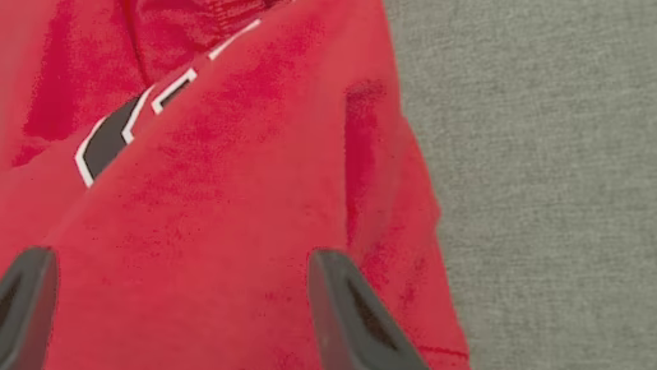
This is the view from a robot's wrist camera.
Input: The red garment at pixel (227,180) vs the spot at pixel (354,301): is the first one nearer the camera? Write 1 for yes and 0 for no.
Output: 0
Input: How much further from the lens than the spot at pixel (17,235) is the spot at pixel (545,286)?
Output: 4.5 cm
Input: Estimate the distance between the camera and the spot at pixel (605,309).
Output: 17.8 cm
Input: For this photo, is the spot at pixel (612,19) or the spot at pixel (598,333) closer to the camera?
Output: The spot at pixel (598,333)
